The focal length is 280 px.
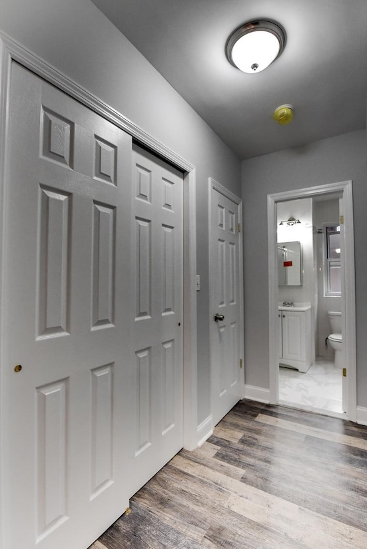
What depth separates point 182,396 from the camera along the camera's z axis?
6.60 feet

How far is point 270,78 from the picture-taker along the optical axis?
5.91ft

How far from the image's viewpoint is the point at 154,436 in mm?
1738

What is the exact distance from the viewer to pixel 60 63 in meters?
1.18

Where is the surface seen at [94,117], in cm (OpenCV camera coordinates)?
(-42, -75, 134)

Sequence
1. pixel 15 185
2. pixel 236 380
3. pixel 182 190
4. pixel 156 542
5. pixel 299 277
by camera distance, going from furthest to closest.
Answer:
pixel 299 277
pixel 236 380
pixel 182 190
pixel 156 542
pixel 15 185

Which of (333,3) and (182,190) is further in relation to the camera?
(182,190)

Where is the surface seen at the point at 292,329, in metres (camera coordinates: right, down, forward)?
(1.45, 0.72, 3.72)

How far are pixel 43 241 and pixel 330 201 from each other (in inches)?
178

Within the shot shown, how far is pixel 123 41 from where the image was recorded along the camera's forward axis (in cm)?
151

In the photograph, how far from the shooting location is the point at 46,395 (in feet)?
3.65

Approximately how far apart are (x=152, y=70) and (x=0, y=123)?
1137mm

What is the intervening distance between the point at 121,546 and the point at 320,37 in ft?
8.87

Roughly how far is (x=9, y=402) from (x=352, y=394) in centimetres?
252

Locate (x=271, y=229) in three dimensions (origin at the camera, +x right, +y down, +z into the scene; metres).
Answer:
(0.88, -0.44, 2.80)

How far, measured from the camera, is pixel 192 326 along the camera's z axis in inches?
79.0

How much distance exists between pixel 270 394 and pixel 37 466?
2224 mm

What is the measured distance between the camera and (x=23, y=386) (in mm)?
1033

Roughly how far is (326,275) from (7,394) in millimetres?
4569

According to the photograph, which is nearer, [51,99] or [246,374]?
[51,99]

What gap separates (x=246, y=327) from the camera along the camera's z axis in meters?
2.91

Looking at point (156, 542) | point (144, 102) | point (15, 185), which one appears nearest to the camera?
point (15, 185)

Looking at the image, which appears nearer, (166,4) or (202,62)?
(166,4)
